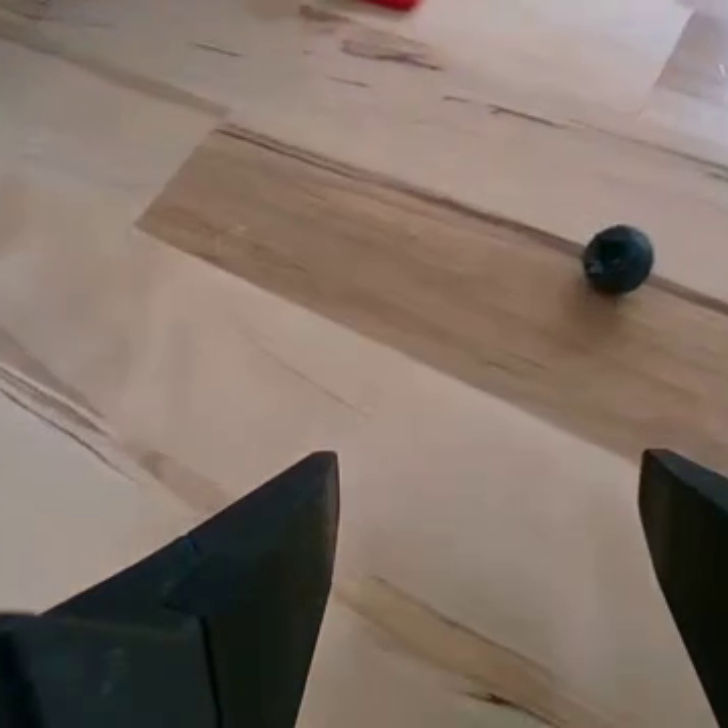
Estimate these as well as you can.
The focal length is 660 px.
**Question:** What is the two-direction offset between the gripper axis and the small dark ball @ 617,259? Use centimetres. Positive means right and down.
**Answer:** [2.8, -2.7]

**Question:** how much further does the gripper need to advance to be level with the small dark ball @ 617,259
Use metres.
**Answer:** 0.045

